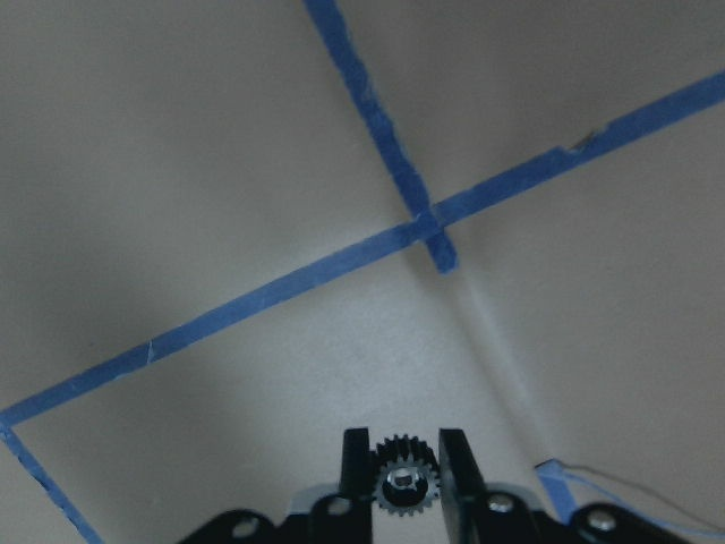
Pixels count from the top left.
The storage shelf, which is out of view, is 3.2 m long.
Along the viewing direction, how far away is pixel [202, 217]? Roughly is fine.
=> 212 mm
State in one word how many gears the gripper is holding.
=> One
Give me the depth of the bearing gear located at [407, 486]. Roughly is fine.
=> 160 mm
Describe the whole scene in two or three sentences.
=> A pale, flat surface is marked with strips of blue tape, two of which cross near the middle of the view. At the bottom edge, a dark gripper holds a small toothed gear between its jaws. A thin, light-blue strand lies on the surface at the lower right.
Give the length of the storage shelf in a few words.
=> 3.2 m long
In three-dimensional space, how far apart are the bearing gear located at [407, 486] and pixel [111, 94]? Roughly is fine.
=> 176 mm
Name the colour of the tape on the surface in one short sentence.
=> The tape is blue.
